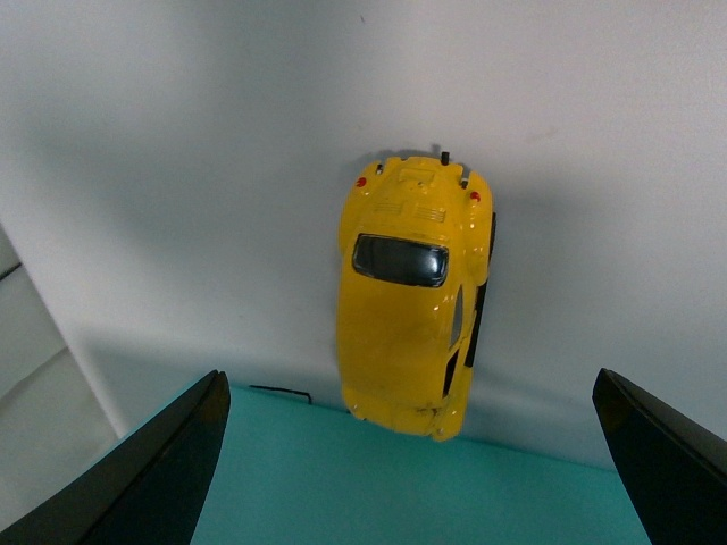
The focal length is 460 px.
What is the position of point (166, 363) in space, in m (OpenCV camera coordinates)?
(-0.108, 0.046, 0.247)

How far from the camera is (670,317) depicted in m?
0.143

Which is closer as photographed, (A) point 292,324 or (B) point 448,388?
(B) point 448,388

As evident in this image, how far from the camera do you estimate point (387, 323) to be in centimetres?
12.7

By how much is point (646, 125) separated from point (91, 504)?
0.473 ft

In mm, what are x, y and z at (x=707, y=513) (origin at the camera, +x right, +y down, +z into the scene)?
(54, 37, 71)

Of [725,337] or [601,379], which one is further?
[725,337]

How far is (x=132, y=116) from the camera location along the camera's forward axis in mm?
168

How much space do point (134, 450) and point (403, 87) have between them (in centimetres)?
11.3

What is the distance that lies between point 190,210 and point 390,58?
10.2 centimetres

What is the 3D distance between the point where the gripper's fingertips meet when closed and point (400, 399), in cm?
4.0

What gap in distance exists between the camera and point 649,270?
0.451 feet

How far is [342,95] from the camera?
13.8cm

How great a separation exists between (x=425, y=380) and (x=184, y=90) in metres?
0.126

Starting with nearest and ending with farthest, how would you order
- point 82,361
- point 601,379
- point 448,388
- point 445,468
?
point 601,379, point 448,388, point 445,468, point 82,361

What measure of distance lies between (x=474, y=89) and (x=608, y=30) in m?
0.034

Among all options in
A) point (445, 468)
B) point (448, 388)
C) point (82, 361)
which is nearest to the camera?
point (448, 388)

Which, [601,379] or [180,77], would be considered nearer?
[601,379]

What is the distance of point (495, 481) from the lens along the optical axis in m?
0.176

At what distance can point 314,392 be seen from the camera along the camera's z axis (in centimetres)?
21.9

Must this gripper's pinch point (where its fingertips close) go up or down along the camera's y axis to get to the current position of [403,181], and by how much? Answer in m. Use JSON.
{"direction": "up", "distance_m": 0.048}

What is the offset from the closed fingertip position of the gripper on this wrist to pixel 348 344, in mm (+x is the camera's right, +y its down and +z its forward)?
(-13, -2, 35)

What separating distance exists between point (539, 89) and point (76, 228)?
8.11 inches

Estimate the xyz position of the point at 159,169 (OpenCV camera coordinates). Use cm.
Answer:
(-8.0, -4.3, 17.7)

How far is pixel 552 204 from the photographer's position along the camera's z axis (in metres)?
0.136

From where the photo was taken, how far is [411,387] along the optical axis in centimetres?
13.4

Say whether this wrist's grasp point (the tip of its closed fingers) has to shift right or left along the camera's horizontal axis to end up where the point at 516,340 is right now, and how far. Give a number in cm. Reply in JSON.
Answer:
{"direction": "right", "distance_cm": 4.7}
